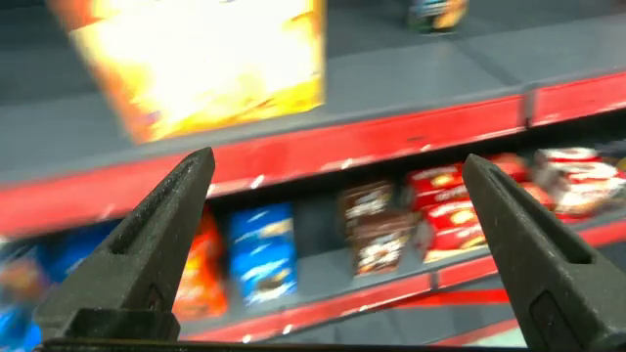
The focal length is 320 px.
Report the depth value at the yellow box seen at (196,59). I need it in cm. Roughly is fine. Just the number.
27

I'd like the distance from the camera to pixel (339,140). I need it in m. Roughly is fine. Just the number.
0.32

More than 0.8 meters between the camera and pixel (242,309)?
Nope

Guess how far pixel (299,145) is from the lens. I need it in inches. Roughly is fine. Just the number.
12

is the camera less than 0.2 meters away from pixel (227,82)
Nope

